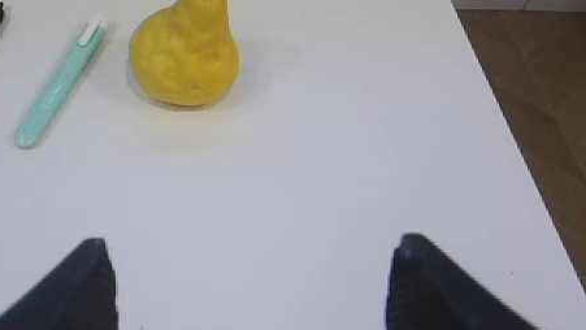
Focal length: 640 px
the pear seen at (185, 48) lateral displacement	1.4 in to the left.
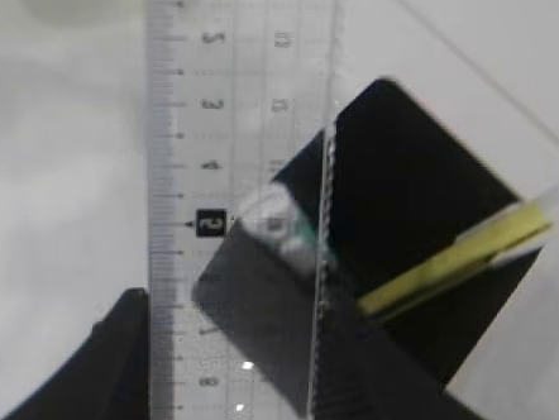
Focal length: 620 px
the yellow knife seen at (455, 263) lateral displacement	3.0 in to the right.
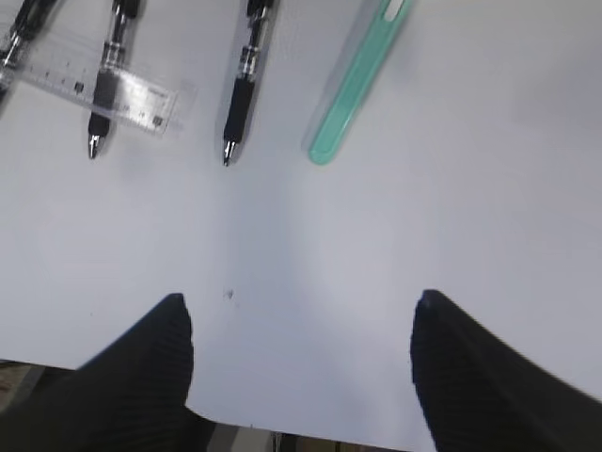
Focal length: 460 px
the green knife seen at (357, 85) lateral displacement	1.5 in to the right.
